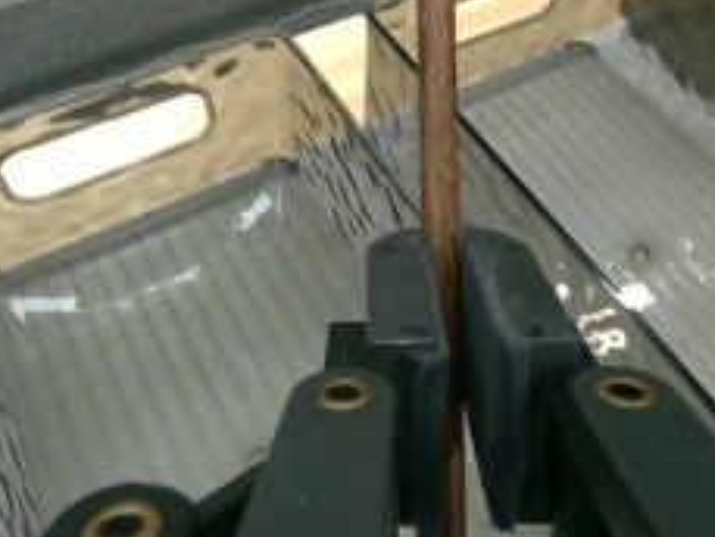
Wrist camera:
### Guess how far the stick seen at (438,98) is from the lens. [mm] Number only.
103

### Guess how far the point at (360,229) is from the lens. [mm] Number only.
281

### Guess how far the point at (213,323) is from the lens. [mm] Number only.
286

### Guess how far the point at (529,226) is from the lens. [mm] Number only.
233

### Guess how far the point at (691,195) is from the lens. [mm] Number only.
325

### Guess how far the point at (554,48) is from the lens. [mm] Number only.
374

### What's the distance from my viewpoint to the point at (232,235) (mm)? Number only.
310

